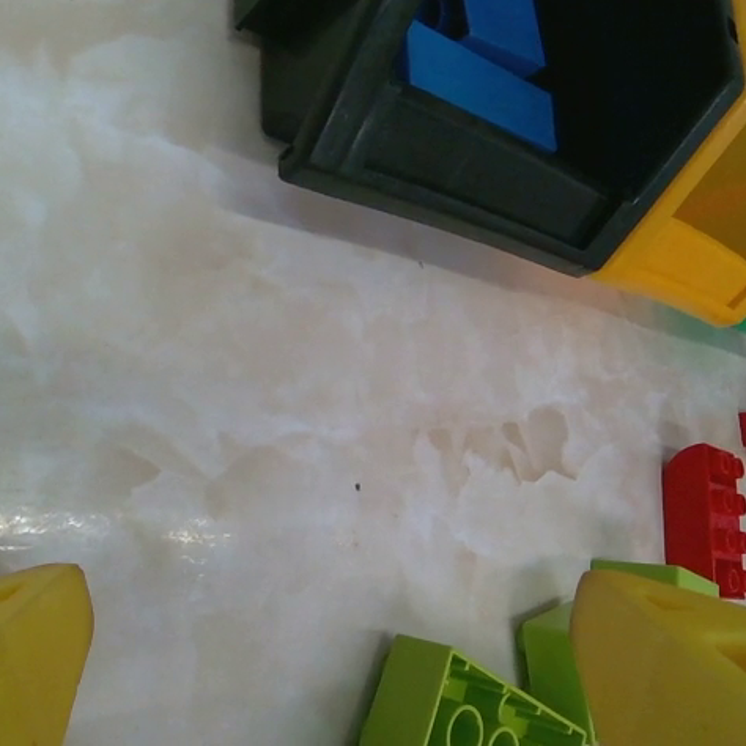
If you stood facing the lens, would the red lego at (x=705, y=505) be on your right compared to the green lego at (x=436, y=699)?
no
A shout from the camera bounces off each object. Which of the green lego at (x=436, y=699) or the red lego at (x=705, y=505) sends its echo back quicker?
the green lego
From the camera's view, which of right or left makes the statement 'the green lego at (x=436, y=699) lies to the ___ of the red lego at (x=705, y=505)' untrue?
right
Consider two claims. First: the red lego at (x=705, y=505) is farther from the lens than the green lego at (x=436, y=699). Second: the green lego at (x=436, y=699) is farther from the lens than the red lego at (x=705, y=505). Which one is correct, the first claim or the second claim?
the first claim
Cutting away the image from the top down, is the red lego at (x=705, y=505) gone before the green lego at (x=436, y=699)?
yes
